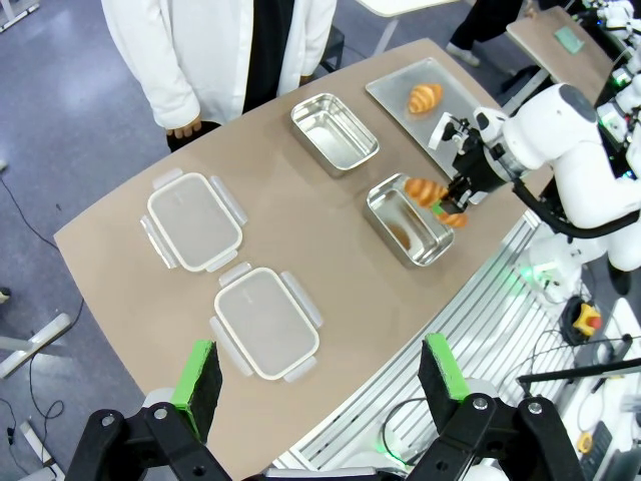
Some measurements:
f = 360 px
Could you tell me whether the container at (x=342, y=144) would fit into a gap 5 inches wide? Nope
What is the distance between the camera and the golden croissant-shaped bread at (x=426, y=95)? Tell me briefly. About 33.8 inches from the camera.
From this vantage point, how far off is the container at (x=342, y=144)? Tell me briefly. Maybe 31.4 inches.
